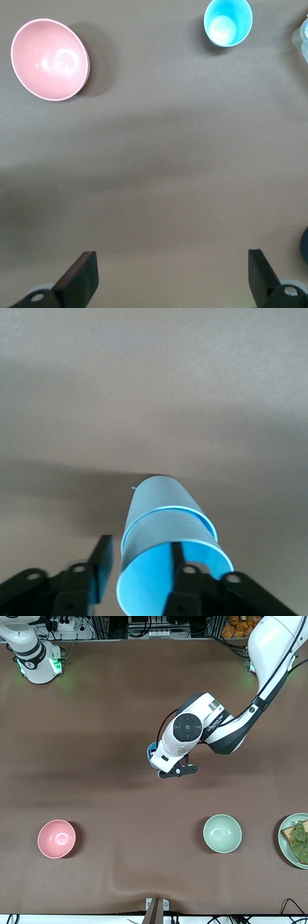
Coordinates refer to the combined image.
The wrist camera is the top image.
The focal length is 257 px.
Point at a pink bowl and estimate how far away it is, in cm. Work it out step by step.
Pixel: (51, 59)
Edge pixels: (23, 85), (75, 34)
Apparent size = sqrt((75 - 23)^2 + (85 - 34)^2) = 73 px
True size ≈ 13.1 cm
Depth = focal length * true size / apparent size = 257 * 13.1 / 73 = 46.1 cm
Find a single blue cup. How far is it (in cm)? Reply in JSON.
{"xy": [227, 22], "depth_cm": 46.7}
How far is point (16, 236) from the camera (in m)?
0.606
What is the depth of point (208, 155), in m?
0.543
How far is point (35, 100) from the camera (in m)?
0.516
